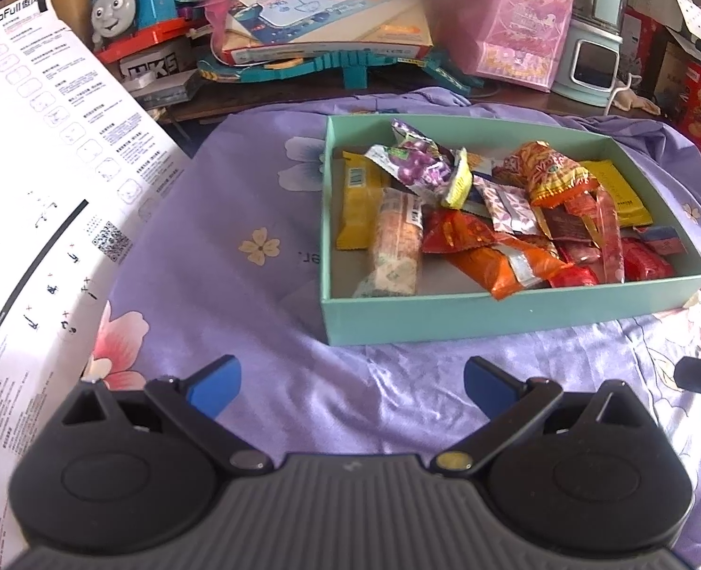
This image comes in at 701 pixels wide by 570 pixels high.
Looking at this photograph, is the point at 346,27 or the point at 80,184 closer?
the point at 80,184

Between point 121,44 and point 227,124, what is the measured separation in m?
0.260

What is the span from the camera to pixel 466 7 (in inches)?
17.08

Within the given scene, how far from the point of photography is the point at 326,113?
1.493 ft

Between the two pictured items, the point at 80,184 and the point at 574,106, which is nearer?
the point at 80,184

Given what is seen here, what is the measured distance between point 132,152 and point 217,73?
7.01 inches

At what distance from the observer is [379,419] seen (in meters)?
0.218

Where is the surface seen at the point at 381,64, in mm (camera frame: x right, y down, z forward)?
(50, -349, 477)

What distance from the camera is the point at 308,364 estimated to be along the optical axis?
0.242m

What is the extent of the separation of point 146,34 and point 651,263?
0.749 m

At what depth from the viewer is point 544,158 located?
302 mm

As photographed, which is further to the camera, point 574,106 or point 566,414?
point 574,106

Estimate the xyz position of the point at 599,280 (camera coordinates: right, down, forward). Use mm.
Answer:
(237, -2, 273)

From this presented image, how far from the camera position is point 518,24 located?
1.325ft

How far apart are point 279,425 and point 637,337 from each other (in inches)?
12.40

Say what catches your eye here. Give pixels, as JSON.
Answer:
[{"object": "white paper sheet", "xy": [41, 198]}]

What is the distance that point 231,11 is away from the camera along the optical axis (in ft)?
1.309

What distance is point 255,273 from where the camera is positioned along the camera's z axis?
0.958ft
